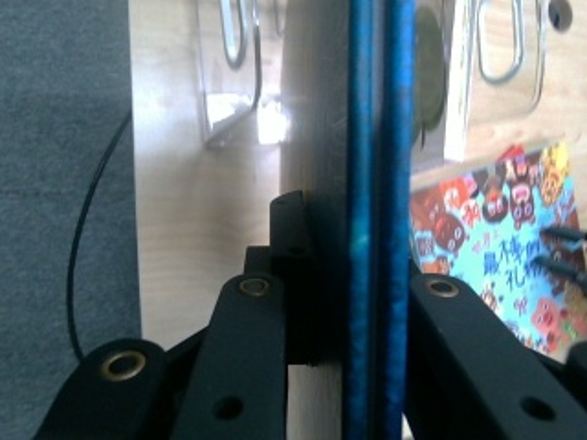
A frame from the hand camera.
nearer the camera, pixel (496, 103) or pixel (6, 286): pixel (496, 103)
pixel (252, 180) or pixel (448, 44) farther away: pixel (252, 180)
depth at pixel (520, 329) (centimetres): 49.2
